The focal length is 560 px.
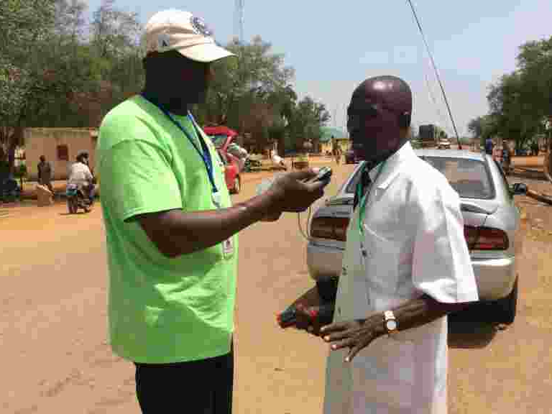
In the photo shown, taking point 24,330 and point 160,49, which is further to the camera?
point 24,330

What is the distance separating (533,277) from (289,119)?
61.6 metres

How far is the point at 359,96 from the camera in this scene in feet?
6.06

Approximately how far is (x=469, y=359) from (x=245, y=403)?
6.05ft

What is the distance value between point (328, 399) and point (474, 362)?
275 centimetres

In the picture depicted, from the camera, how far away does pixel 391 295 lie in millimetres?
1696

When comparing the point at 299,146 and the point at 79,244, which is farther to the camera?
the point at 299,146

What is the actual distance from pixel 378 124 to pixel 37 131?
95.3ft

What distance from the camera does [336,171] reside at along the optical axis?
31372mm

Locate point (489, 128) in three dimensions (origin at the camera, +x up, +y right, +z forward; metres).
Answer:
(9.65, 26.22, 67.91)

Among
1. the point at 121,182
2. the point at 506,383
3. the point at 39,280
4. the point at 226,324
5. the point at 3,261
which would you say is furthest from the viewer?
the point at 3,261

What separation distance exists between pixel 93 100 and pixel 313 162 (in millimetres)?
26950

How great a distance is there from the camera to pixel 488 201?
5.05 m

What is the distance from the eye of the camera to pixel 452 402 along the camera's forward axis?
362 cm

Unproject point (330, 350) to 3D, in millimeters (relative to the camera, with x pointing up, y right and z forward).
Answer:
(-469, 180, 1820)

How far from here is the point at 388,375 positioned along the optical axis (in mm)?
1721

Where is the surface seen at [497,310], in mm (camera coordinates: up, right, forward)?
(-928, 1990, 4985)

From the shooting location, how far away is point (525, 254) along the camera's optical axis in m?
8.22

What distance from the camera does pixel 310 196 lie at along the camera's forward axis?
187 centimetres

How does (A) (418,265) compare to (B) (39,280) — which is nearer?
(A) (418,265)

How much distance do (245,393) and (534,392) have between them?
1956mm

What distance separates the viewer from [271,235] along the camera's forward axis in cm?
1015

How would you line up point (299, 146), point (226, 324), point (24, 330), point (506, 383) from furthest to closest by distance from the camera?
point (299, 146) → point (24, 330) → point (506, 383) → point (226, 324)
